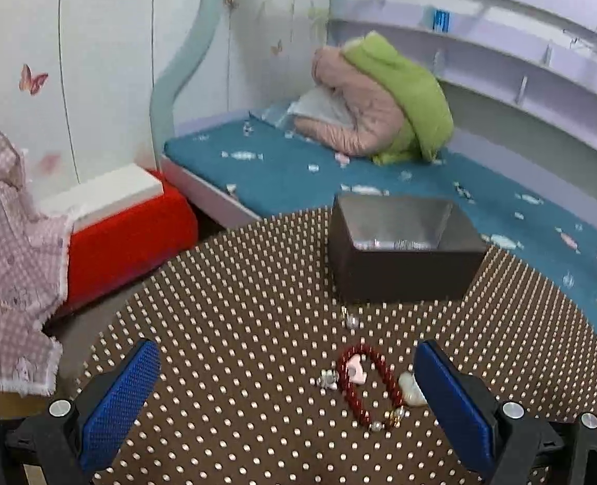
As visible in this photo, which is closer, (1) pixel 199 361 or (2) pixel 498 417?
(2) pixel 498 417

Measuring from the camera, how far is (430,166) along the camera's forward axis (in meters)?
1.34

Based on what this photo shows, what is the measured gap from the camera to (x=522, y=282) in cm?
33.4

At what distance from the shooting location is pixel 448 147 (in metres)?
1.56

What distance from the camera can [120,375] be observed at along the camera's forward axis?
0.259 feet

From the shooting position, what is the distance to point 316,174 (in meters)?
1.15

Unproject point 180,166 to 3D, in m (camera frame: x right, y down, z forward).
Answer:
(-0.476, -0.313, 1.212)

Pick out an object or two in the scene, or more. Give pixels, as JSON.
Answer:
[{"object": "red bracelet", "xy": [365, 385]}, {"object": "white trinket", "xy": [411, 387]}]

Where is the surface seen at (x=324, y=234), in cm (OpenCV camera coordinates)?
(3.1, -0.9, 38.1)

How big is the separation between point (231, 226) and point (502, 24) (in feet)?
5.22

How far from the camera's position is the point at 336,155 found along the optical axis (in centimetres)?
130.7

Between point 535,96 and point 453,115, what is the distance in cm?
48.7

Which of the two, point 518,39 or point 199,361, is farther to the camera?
point 518,39

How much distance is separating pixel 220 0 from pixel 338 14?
0.82m

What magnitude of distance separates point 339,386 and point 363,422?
0.04 m

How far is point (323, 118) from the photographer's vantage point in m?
1.35

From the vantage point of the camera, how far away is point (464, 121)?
1429mm

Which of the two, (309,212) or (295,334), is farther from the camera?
(309,212)
